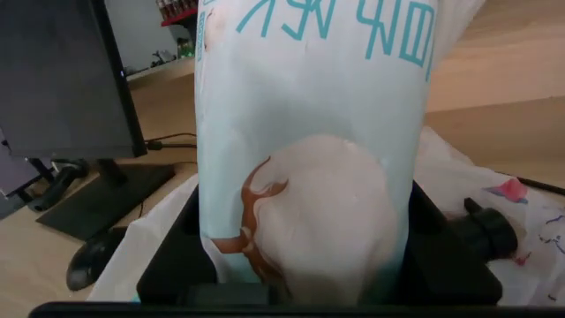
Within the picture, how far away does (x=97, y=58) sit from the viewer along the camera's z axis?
1.098 ft

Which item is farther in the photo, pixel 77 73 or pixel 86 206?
pixel 86 206

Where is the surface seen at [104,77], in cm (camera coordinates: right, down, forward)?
(-21.1, -9.7, 33.8)

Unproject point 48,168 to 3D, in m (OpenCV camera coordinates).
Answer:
(-0.809, 0.031, 0.983)

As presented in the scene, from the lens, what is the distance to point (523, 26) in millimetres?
326

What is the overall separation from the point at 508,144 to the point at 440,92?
112mm

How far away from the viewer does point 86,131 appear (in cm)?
40.1

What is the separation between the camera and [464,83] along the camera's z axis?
1.250 feet

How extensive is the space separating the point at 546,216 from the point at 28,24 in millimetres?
634

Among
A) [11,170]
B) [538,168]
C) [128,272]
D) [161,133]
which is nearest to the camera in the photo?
[128,272]

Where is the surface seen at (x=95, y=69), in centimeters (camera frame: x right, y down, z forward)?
(-22.5, -10.8, 34.3)

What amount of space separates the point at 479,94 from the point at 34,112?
692 mm

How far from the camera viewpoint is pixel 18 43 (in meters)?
0.450

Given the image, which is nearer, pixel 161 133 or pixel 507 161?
pixel 507 161

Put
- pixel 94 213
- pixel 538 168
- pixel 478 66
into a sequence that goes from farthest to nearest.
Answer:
pixel 94 213, pixel 478 66, pixel 538 168

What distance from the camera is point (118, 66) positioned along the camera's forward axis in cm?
33.2

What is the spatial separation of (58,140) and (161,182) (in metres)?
0.172

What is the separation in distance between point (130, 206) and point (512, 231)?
0.499 meters

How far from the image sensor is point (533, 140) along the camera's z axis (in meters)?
0.319

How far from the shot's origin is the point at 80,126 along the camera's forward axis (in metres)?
0.405

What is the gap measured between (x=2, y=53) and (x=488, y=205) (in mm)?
745

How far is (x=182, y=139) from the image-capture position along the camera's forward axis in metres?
0.641

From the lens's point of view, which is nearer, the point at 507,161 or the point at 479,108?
the point at 507,161
